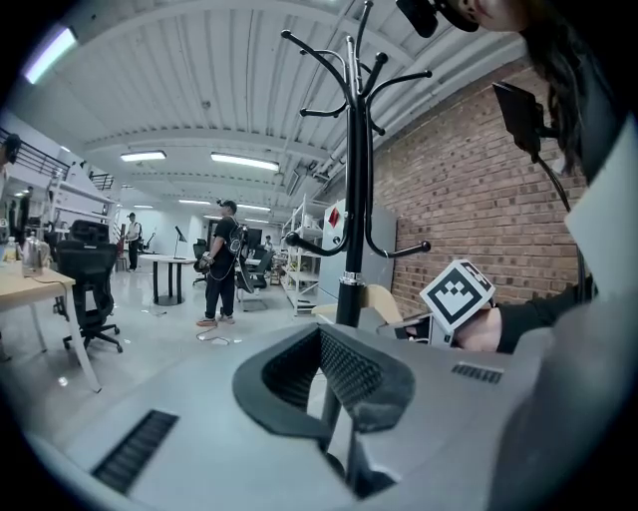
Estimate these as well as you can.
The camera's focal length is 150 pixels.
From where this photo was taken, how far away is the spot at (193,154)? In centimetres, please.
223.5 cm

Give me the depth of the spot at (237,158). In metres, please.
2.117 m

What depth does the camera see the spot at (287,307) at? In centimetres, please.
262.1 cm

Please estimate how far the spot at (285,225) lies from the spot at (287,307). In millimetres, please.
2334 mm

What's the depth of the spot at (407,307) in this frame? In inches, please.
46.5 in

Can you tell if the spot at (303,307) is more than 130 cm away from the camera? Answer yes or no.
Yes

